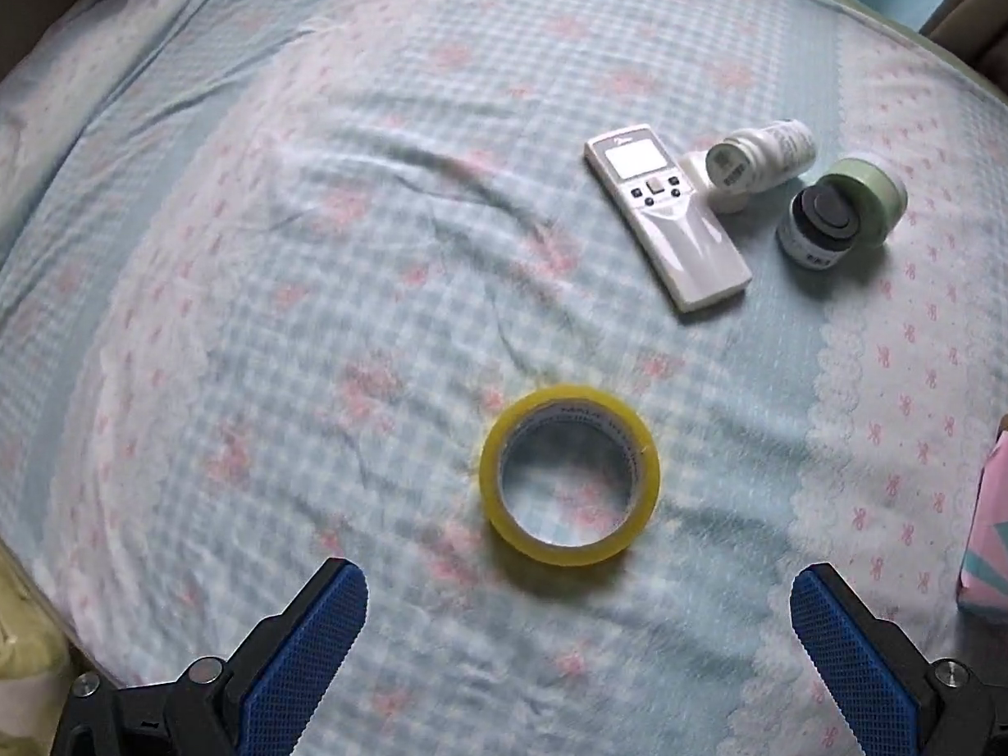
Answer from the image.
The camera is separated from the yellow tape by 26.3 centimeters.
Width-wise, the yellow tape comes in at 9.1 centimeters.
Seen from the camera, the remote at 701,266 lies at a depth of 30.6 centimeters.
